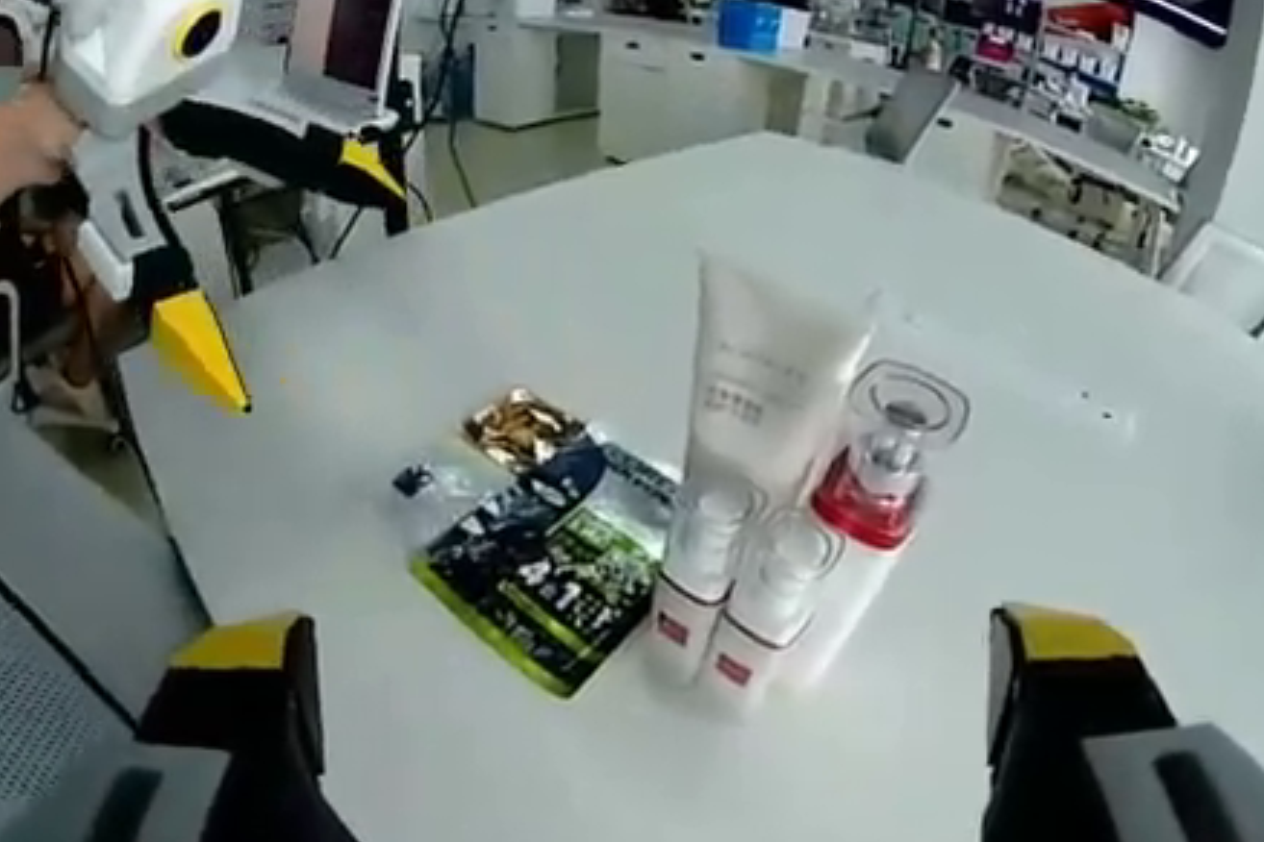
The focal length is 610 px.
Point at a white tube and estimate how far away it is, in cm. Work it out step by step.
Position in the image: (780, 361)
Endpoints: (696, 365), (837, 417)
Size in pixels = sqrt((837 - 696)^2 + (417 - 365)^2) = 150 px
Actual size: about 5.1 cm
Depth = focal length * actual size / size in pixels = 610 * 5.1 / 150 = 20.7 cm
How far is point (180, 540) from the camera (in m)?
0.270
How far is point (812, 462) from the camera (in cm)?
19.8
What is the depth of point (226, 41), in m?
0.181
